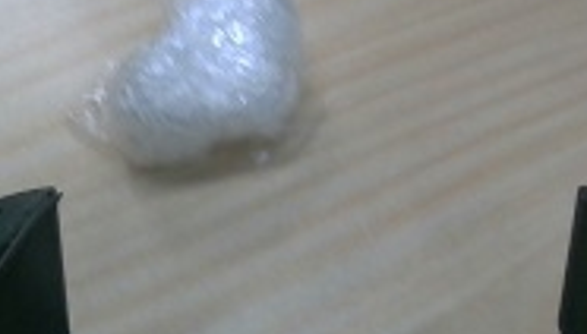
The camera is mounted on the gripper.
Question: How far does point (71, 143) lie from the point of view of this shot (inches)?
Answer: About 5.8 in from the camera.

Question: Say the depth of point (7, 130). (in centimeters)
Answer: Close to 14.9 cm.

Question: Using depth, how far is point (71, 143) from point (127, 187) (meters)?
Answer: Looks like 0.018 m.

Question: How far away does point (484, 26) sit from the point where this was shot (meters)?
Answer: I'd estimate 0.176 m.

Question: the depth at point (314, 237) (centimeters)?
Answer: The depth is 13.8 cm.

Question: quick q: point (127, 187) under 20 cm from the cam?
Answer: yes

